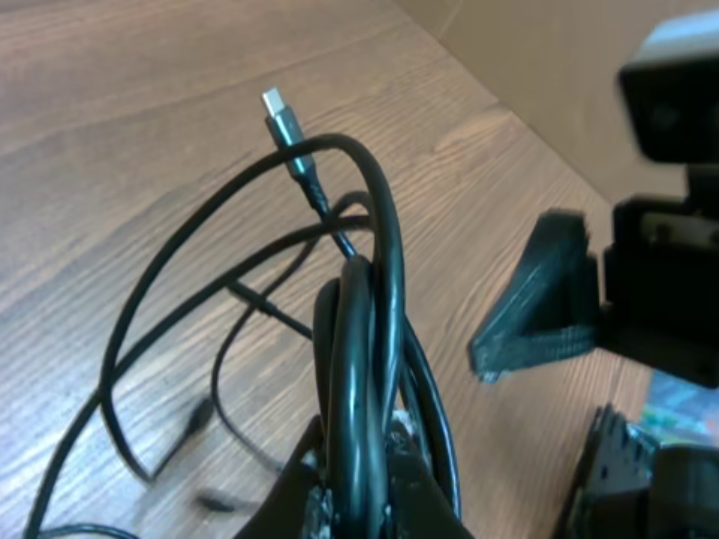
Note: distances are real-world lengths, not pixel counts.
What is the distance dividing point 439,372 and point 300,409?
0.509 ft

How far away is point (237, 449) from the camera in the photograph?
0.37 m

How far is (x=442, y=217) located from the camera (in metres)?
0.62

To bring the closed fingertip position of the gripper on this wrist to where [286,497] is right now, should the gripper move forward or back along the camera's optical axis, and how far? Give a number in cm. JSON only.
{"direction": "back", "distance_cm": 3.2}

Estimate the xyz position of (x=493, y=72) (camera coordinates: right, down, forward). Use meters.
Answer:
(0.229, -0.336, 0.825)

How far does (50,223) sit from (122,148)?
0.10m

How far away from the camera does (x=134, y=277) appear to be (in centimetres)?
40.7

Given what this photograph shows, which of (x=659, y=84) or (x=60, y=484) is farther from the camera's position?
(x=60, y=484)

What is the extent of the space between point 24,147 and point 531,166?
2.193 feet

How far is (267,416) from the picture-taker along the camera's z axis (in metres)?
0.40

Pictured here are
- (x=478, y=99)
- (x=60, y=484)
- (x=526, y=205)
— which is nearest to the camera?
(x=60, y=484)

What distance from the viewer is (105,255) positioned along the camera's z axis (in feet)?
1.33

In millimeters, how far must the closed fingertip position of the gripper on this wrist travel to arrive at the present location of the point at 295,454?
22

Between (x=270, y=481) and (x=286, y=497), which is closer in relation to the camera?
(x=286, y=497)

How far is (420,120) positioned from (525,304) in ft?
1.85

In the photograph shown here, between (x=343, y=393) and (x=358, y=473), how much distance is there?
12 mm

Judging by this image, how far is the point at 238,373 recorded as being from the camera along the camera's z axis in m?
0.40

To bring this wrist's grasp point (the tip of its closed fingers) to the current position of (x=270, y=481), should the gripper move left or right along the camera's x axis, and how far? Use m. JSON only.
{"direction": "left", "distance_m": 0.069}

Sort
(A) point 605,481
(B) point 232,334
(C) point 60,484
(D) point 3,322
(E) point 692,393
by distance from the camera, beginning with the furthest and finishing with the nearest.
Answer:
1. (E) point 692,393
2. (A) point 605,481
3. (B) point 232,334
4. (D) point 3,322
5. (C) point 60,484

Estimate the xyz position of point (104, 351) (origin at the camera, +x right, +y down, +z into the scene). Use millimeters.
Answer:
(-192, 61, 368)

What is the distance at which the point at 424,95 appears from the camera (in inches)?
29.45

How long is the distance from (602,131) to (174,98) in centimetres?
64.4

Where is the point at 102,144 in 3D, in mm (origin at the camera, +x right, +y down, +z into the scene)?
(-240, -117, 458)

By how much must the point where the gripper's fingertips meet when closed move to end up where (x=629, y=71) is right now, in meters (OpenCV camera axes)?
(0.088, -0.099, 0.062)

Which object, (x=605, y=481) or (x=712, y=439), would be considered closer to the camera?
(x=605, y=481)

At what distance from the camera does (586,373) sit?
58.7 centimetres

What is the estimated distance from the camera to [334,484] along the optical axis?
71mm
